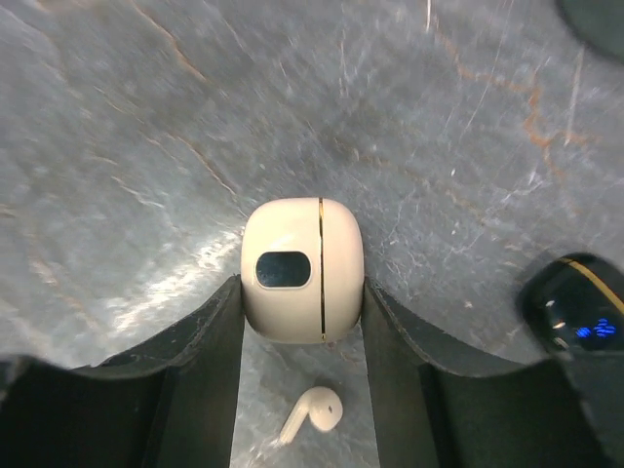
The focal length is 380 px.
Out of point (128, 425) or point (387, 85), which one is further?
point (387, 85)

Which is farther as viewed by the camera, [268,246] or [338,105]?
[338,105]

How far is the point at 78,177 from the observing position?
0.618 ft

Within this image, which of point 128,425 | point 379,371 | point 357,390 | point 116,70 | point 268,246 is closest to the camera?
point 128,425

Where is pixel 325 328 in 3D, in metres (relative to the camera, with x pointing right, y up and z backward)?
(0.005, -0.032, -0.130)

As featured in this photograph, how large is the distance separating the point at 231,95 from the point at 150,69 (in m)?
0.045

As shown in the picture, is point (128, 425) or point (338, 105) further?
point (338, 105)

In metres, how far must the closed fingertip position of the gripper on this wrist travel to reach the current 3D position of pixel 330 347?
0.040

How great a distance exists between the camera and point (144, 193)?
0.186m

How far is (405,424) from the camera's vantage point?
81mm

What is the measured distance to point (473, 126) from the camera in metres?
0.185

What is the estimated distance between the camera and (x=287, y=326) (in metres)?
0.131

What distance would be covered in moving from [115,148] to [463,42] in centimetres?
18.4

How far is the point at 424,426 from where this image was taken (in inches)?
2.67

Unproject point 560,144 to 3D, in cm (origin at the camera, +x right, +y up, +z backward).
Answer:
(12.1, 4.4, -18.2)

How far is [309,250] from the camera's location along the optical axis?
0.129 meters

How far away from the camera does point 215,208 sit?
7.24 inches

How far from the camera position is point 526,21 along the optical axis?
0.192 metres

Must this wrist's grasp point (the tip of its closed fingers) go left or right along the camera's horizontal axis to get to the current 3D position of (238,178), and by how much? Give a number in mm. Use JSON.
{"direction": "left", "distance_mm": 33}

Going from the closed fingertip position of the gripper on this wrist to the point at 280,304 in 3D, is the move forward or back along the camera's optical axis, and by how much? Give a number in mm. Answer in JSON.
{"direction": "back", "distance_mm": 20}

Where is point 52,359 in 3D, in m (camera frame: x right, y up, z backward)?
(-0.121, -0.058, -0.176)

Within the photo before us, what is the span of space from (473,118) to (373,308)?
0.121 m

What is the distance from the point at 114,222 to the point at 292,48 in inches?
4.92

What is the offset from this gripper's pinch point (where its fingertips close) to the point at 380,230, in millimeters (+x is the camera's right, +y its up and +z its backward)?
(35, 23, -31)

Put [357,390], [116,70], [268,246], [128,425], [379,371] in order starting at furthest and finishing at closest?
[116,70]
[357,390]
[268,246]
[379,371]
[128,425]

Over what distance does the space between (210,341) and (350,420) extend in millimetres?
107
